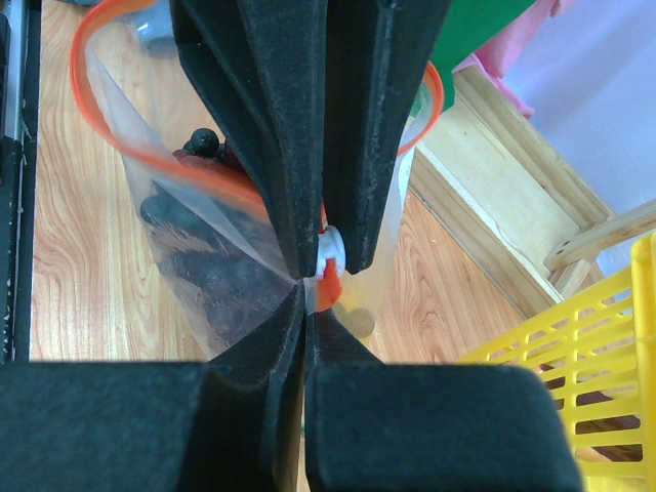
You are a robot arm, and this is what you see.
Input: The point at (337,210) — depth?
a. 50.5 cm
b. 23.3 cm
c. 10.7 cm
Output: c. 10.7 cm
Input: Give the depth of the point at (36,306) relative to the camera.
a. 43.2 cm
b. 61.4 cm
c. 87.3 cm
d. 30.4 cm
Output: d. 30.4 cm
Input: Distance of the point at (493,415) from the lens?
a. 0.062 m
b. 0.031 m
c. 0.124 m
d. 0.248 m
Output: b. 0.031 m
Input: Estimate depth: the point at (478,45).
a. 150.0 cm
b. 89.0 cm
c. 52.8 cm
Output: c. 52.8 cm
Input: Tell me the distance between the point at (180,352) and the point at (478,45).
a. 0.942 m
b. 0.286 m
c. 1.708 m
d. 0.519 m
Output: d. 0.519 m
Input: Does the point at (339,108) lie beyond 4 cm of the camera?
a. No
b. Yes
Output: b. Yes
